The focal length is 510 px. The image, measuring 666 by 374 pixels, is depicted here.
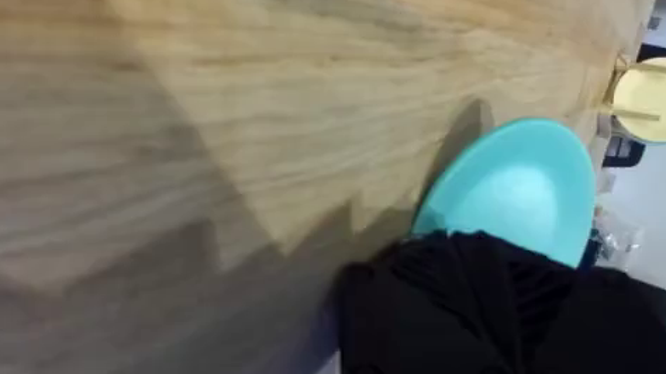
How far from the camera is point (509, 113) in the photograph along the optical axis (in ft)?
0.918

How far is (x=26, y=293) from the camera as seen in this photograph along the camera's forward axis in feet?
0.232

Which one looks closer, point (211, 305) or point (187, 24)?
point (187, 24)

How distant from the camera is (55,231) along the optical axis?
0.072m

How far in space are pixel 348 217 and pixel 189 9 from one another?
8.2 centimetres

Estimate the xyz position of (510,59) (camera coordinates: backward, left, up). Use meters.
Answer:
(-0.251, -0.086, 0.061)

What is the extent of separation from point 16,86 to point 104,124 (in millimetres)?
13

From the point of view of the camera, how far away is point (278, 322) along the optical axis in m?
0.133

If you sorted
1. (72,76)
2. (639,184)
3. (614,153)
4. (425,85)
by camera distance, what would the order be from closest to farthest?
1. (72,76)
2. (425,85)
3. (614,153)
4. (639,184)

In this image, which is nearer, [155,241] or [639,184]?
[155,241]

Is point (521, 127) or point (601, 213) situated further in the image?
point (601, 213)

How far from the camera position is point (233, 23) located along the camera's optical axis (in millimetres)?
90

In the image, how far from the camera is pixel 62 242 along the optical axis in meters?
0.074

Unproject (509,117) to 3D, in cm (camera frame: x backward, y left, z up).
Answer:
(-28.2, -9.6, 3.8)

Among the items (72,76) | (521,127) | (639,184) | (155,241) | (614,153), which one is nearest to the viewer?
(72,76)

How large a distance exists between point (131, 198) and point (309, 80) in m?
0.049

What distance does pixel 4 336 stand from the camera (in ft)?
0.229

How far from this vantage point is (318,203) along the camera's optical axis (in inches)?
5.24

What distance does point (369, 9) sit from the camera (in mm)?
128

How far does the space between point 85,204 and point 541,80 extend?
12.23 inches

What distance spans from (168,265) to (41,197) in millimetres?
29

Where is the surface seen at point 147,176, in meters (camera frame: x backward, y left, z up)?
(-0.083, 0.030, 0.002)

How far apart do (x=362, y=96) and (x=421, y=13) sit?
0.036 m
